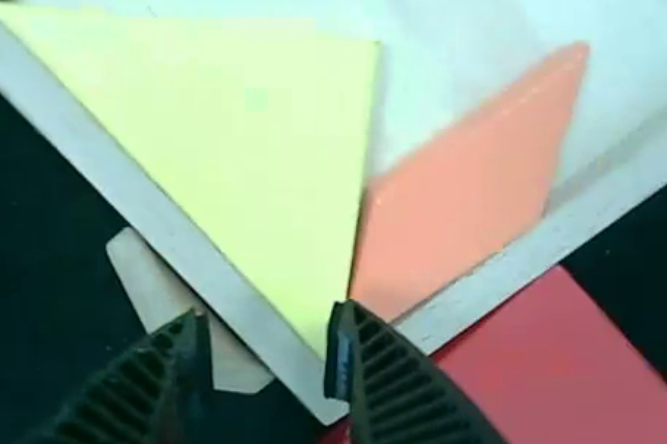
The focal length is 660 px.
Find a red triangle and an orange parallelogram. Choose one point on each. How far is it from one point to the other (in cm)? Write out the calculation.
Red triangle: at (548, 384), depth ≈ 15.2 cm
Orange parallelogram: at (468, 188), depth ≈ 13.7 cm
Difference in the image plane ≈ 4.9 cm
Depth difference = 15.2 - 13.7 = 1.5 cm
Distance = sqrt(difference in the image plane^2 + depth difference^2) = sqrt(4.9^2 + 1.5^2) = 5.1 cm
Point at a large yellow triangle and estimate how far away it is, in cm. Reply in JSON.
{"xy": [239, 135], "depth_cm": 13.1}
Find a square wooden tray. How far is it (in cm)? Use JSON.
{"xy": [72, 119], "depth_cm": 12.7}
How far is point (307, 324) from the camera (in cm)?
14.5
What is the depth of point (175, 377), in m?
0.11
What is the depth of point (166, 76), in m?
0.13
